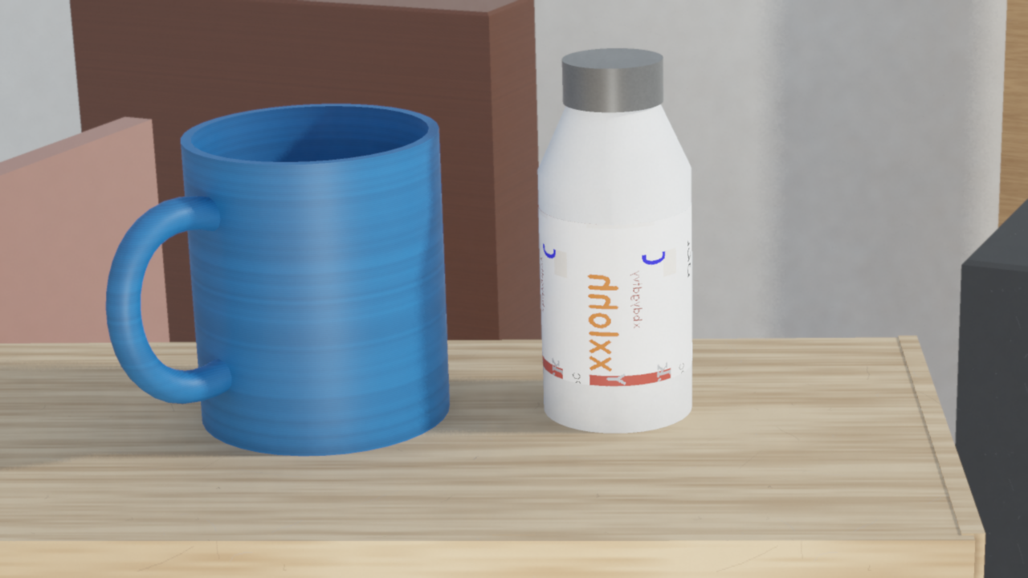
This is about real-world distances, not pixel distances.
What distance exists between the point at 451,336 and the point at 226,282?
2.08 m

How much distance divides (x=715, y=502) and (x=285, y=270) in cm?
14.0

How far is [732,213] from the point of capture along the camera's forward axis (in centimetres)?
343.5

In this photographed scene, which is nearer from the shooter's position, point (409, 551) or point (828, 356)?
point (409, 551)

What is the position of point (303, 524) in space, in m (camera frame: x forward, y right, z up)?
(0.602, -0.058, -0.065)

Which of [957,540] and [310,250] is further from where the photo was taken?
[310,250]

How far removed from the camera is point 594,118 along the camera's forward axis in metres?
0.64

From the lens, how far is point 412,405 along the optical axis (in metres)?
0.66

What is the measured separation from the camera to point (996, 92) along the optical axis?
10.768 ft

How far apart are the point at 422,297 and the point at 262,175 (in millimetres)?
63

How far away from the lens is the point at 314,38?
2685mm

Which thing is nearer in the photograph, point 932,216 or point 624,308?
point 624,308

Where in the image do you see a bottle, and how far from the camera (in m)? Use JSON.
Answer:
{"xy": [615, 250], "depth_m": 0.643}

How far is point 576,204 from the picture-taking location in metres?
0.64

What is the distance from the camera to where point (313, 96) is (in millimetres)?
2710

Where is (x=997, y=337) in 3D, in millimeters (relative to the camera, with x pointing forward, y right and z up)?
(1963, 432, -43)

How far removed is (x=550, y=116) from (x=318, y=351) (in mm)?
2835

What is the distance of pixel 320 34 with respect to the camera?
268.0 centimetres
